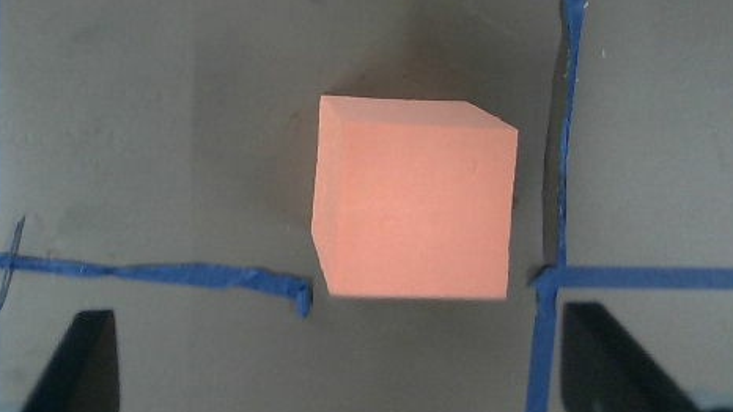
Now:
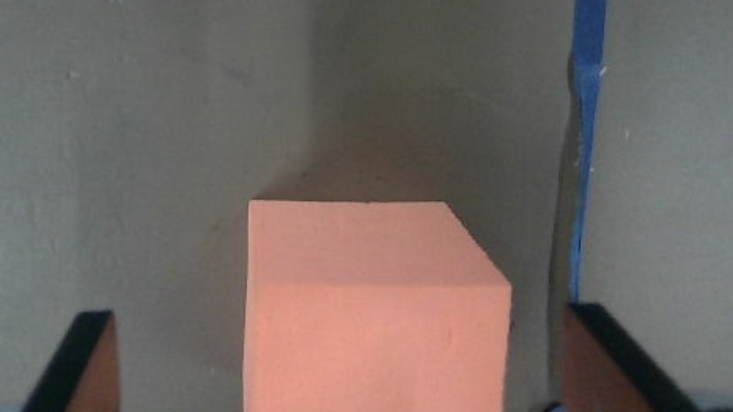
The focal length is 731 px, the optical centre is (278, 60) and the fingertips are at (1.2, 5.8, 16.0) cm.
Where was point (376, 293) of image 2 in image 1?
[424, 131]
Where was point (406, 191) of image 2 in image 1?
[438, 92]
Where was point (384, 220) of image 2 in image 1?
[423, 106]
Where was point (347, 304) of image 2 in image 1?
[404, 137]
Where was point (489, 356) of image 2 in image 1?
[503, 180]
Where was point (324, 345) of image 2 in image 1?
[387, 166]
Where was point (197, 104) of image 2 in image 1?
[285, 21]
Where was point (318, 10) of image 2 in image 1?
out of view
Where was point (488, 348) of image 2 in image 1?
[501, 174]
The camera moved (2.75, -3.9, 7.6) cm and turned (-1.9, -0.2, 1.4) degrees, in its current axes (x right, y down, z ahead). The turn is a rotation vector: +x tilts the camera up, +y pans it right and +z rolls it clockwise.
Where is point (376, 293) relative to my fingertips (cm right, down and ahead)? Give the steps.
Same point in image 1: (424, 131)
Lens distortion: small
With the camera's turn undone = (424, 131) rotated by (1.9, 0.2, -1.4) degrees = (428, 103)
Parallax in y = 103 − 293 = -190 px
Pixels from centre = 103 − 60 = 43 px
Depth = (focal length × move down − pixels from centre × move ahead) ÷ parallax = (731 × (-3.9) − 43 × 7.6) ÷ (-190) = (-2850.9 − 326.8) ÷ (-190) = -3177.7 ÷ (-190) = 16.7 cm
Right of the camera = (x − centre x) × depth ÷ focal length = (376 − 278) × 16.7 ÷ 731 = 2.2 cm
Down from the camera = (y − centre y) × depth ÷ focal length = (293 − 60) × 16.7 ÷ 731 = 5.3 cm
Offset = (right, down, depth) − fingertips = (2.2, 5.3, 16.7) − (1.2, 5.8, 16.0) = (1.0, -0.5, 0.7) cm
Would closing now pinch that exact spot? maybe
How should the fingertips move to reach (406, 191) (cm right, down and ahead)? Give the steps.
Same point in image 1: (438, 92)
Lens distortion: small
With the camera's turn undone = (438, 92) rotated by (1.9, 0.2, -1.4) degrees = (441, 64)
Parallax in y = 64 − 191 = -127 px
Pixels from centre = 64 − 60 = 4 px
Depth = (focal length × move down − pixels from centre × move ahead) ÷ parallax = (731 × (-3.9) − 4 × 7.6) ÷ (-127) = (-2850.9 − 30.4) ÷ (-127) = -2881.3 ÷ (-127) = 22.7 cm
Right of the camera = (x − centre x) × depth ÷ focal length = (406 − 278) × 22.7 ÷ 731 = 4.0 cm
Down from the camera = (y − centre y) × depth ÷ focal length = (191 − 60) × 22.7 ÷ 731 = 4.1 cm
Offset = (right, down, depth) − fingertips = (4.0, 4.1, 22.7) − (1.2, 5.8, 16.0) = (2.8, -1.7, 6.7) cm
Would closing now pinch that exact spot? no
